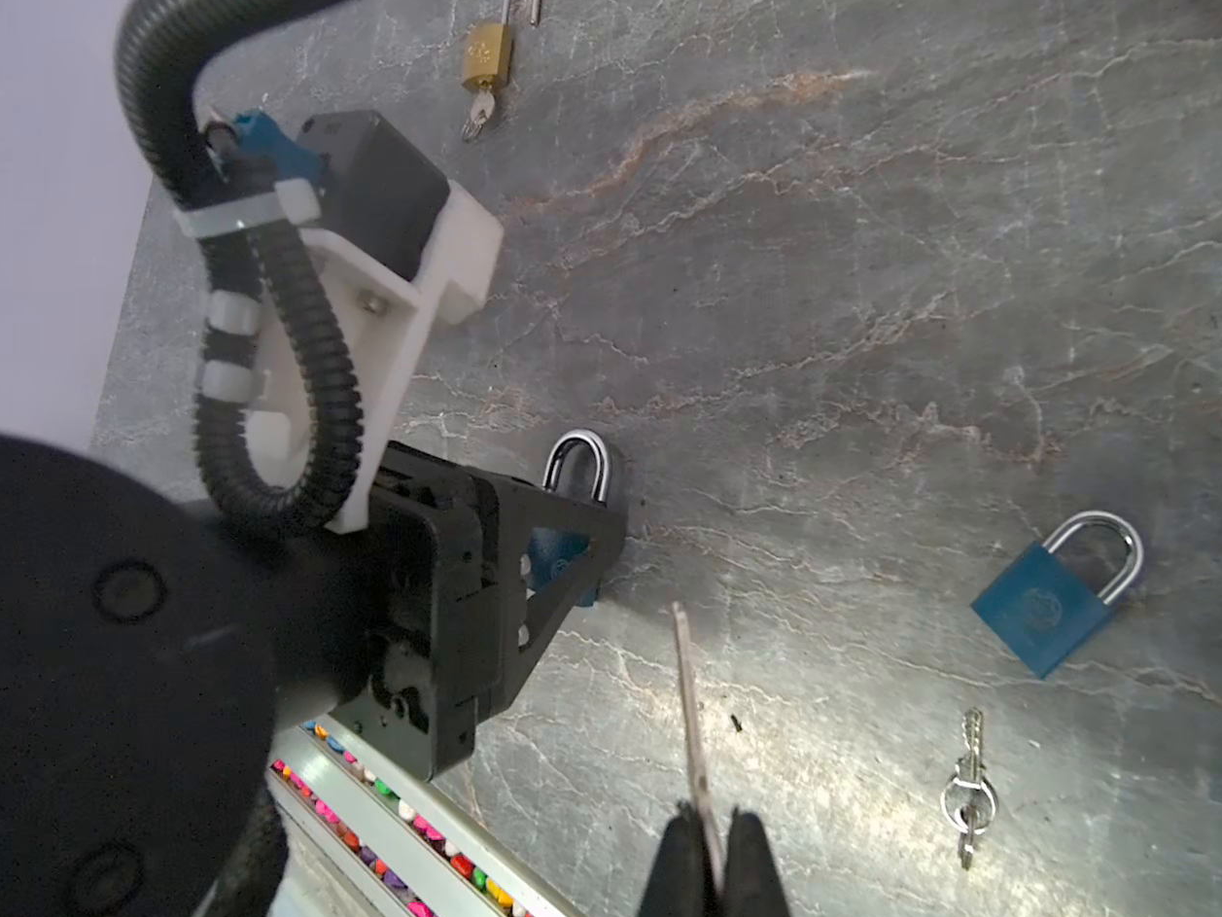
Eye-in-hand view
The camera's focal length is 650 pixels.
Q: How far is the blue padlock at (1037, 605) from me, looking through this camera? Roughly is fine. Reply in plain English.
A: Looking through the camera, the blue padlock at (1037, 605) is about 0.17 meters away.
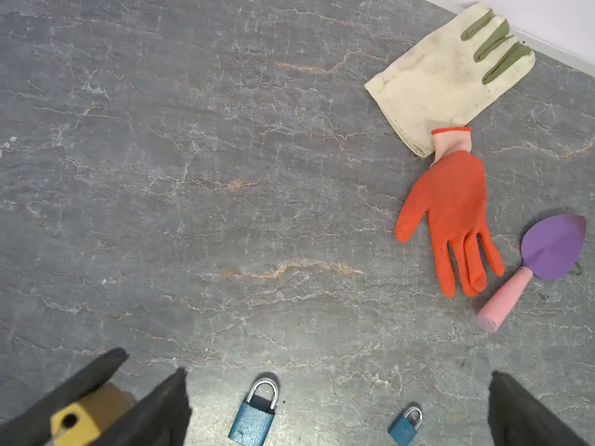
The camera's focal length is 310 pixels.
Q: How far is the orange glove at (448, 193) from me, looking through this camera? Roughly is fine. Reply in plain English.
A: Looking through the camera, the orange glove at (448, 193) is about 0.40 meters away.
